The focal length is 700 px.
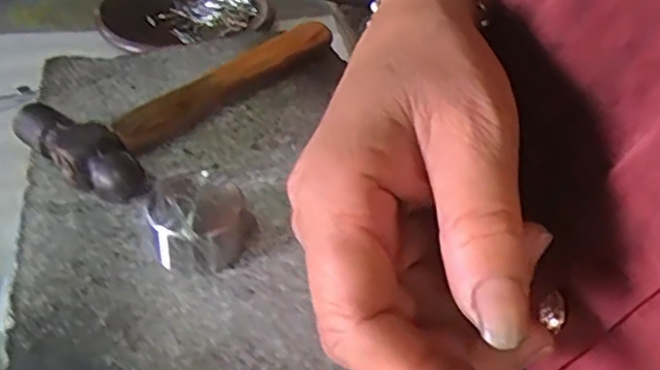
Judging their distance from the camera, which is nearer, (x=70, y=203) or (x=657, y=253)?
(x=657, y=253)

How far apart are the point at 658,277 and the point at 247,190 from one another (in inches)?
6.19

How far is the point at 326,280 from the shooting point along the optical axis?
0.172 m

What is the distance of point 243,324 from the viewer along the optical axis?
234mm

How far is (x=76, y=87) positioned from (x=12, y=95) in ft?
0.364

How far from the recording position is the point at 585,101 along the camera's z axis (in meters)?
0.210

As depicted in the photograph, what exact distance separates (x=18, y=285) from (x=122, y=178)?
0.052m

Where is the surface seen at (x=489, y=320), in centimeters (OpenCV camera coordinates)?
(3.8, 3.3, 16.8)

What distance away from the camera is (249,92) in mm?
328

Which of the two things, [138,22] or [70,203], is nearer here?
[70,203]

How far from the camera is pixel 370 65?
199mm

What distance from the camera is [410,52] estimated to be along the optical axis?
7.83 inches

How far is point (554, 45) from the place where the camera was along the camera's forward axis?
8.42 inches

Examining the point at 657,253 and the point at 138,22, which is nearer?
the point at 657,253

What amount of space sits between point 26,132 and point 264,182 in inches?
3.86

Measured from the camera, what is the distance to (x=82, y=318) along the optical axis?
0.760 ft

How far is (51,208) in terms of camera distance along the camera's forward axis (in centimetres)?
27.0

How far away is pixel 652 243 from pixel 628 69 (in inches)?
2.00

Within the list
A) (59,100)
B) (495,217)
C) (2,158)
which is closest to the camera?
(495,217)

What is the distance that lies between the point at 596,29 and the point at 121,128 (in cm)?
18.2

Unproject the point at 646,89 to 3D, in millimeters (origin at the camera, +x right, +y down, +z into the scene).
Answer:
(89, -27, 197)

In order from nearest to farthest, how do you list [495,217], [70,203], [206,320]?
[495,217] → [206,320] → [70,203]

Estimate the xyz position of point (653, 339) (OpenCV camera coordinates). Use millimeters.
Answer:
(88, 42, 189)
